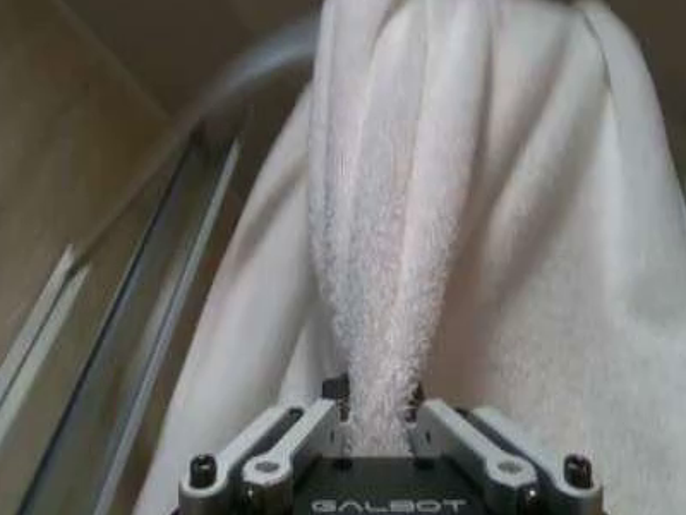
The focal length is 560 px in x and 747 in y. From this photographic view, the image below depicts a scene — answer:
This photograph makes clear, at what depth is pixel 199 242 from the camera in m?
0.575

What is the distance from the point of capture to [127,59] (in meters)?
1.124

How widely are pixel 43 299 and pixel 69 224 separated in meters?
0.131

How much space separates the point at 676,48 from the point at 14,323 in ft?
3.672

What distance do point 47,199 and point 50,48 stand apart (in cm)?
24.8

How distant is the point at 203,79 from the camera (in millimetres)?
1112

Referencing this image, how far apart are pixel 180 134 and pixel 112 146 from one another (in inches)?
17.04

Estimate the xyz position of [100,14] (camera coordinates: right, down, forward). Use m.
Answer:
(-0.481, -0.360, 1.077)

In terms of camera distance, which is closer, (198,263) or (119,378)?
(119,378)

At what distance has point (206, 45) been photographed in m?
1.074

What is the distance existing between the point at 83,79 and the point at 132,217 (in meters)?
0.398

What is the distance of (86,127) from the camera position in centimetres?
104.7

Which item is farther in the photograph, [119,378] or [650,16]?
[650,16]

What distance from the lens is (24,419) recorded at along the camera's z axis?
0.791 meters

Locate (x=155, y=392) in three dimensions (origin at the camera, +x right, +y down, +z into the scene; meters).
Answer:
(-0.159, 0.085, 0.476)

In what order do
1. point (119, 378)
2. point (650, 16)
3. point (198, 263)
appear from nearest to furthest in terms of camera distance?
1. point (119, 378)
2. point (198, 263)
3. point (650, 16)

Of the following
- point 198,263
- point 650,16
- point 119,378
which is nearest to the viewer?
point 119,378

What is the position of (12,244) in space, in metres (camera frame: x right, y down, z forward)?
(-0.528, -0.016, 0.884)

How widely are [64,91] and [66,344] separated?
387mm

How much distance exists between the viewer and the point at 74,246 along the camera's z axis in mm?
912

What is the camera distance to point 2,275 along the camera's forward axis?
33.89 inches

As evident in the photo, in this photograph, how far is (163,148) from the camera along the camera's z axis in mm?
753

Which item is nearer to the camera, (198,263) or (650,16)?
(198,263)
